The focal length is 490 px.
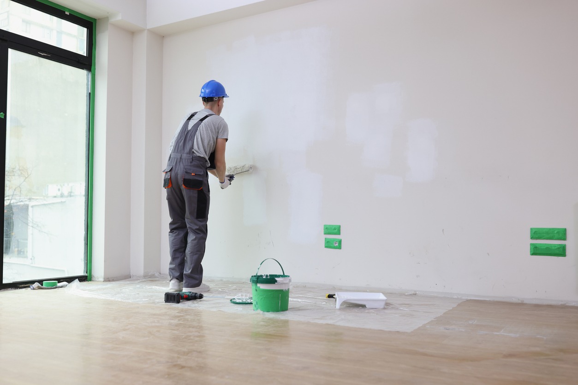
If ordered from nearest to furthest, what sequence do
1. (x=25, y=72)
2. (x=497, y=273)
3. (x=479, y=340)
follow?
(x=479, y=340), (x=497, y=273), (x=25, y=72)

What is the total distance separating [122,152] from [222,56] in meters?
1.29

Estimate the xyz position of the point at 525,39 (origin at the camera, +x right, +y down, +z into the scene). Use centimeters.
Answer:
(155, -101, 320)

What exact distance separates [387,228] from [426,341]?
160cm

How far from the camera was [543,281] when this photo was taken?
10.0ft

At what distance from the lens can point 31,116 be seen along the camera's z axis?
12.8ft

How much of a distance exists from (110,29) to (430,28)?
283 centimetres

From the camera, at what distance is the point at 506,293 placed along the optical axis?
10.4 feet

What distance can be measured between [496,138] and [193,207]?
2.11m

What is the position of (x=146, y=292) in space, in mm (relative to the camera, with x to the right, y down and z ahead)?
(-1037, 726, 3543)

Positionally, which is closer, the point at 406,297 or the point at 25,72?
the point at 406,297

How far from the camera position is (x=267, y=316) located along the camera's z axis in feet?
8.46

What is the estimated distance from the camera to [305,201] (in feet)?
12.8

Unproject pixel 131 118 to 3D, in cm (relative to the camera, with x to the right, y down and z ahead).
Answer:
(-151, -71, 465)

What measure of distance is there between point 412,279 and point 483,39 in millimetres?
1732

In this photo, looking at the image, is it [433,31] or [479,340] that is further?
[433,31]

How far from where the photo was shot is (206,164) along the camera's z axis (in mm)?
3512

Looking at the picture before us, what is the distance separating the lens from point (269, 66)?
13.6 ft

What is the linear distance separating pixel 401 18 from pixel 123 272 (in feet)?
10.6

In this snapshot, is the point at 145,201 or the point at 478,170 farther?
the point at 145,201

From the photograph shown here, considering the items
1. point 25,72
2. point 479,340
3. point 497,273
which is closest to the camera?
point 479,340

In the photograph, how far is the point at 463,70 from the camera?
3.37 m

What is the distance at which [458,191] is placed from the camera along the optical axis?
3338 mm
